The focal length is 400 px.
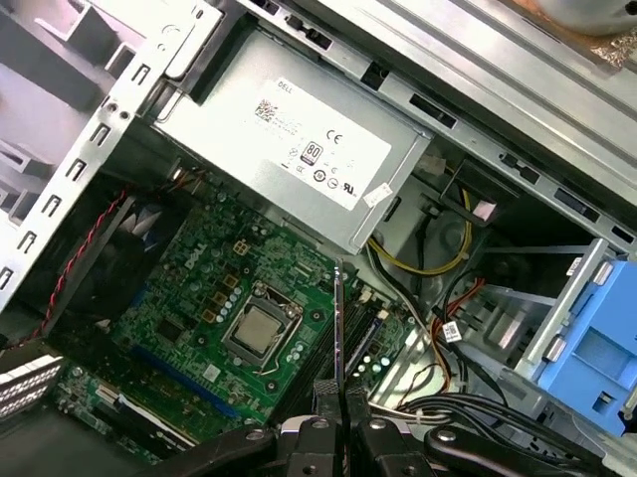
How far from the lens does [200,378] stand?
35.3cm

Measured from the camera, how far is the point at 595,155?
37.4 cm

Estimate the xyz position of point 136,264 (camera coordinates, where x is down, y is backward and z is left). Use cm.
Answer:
(1.6, -27.6, 12.6)

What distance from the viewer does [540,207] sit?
22.1 cm

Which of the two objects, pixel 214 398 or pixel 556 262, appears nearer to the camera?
pixel 556 262

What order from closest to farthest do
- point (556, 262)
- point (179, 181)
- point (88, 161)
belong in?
point (88, 161) < point (556, 262) < point (179, 181)

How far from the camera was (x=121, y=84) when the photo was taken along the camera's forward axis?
0.665 ft

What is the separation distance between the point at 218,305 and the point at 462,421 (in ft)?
0.715

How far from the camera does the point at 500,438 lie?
10.15 inches

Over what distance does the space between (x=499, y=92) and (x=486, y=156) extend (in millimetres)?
214

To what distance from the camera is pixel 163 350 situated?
353 mm

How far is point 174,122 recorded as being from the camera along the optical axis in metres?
0.217

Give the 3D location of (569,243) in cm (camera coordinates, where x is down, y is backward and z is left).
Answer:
(0.1, -25.1, -16.3)

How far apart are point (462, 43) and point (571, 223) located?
24.7cm

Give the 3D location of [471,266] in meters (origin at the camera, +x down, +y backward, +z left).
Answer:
(0.022, -0.360, -0.141)

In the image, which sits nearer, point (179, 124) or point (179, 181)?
point (179, 124)

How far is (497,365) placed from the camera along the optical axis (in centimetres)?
22.7

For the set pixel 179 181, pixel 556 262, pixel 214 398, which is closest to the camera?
pixel 556 262

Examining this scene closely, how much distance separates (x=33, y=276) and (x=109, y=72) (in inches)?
8.15

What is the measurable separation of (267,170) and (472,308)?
0.799 feet

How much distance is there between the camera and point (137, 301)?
1.158 ft

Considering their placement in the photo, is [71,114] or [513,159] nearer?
[513,159]

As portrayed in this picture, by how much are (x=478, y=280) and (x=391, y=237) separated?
8.6 centimetres
